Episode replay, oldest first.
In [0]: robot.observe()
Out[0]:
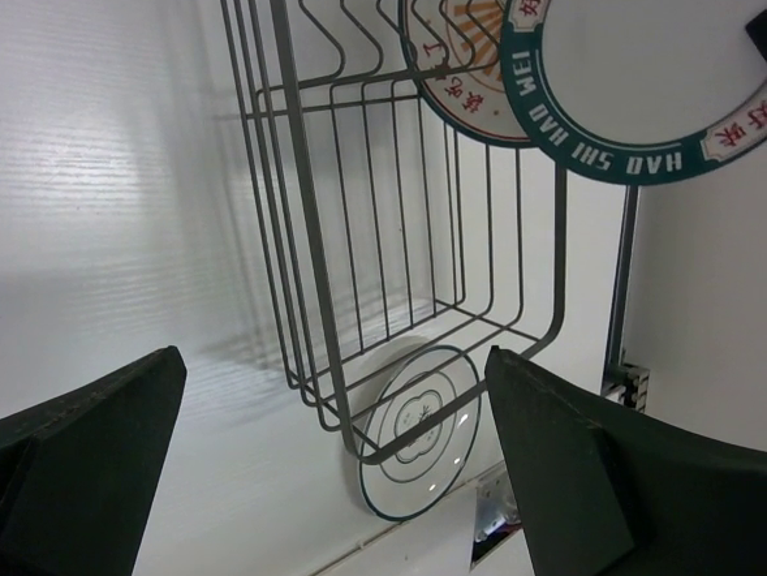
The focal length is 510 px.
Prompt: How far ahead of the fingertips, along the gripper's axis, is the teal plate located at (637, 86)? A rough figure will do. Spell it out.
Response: twenty-two centimetres

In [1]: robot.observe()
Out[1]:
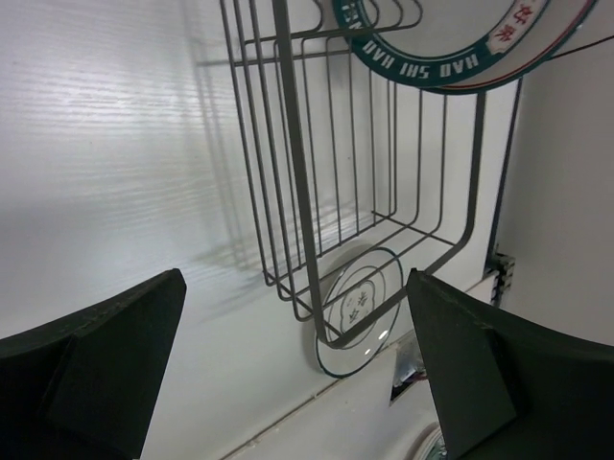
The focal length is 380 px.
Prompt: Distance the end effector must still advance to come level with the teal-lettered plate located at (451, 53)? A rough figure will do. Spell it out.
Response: twenty-four centimetres

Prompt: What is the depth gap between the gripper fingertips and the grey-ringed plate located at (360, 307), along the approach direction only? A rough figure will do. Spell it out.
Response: sixteen centimetres

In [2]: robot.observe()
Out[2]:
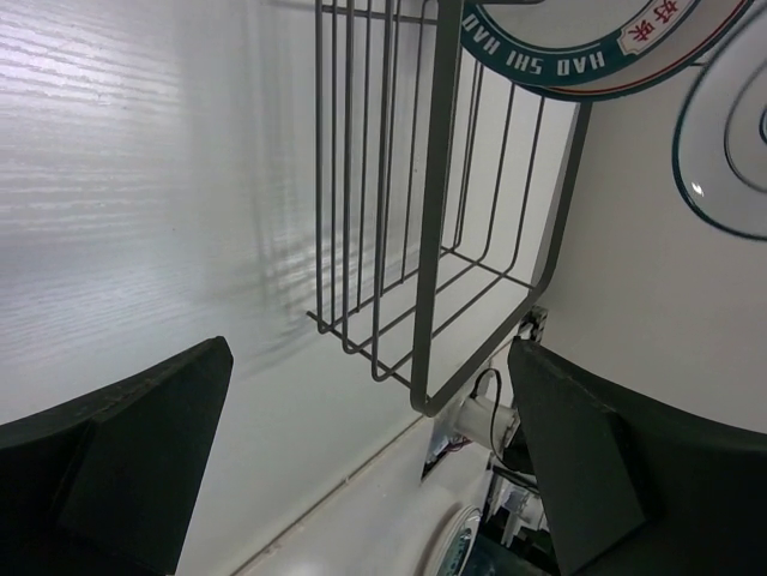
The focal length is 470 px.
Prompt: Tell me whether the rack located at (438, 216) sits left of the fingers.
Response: no

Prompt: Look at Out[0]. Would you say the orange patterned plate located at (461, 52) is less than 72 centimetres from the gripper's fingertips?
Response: yes

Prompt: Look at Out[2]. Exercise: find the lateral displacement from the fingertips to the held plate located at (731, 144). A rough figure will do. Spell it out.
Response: right twenty-three centimetres

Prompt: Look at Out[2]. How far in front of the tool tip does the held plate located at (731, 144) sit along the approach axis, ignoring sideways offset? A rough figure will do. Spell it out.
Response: nineteen centimetres

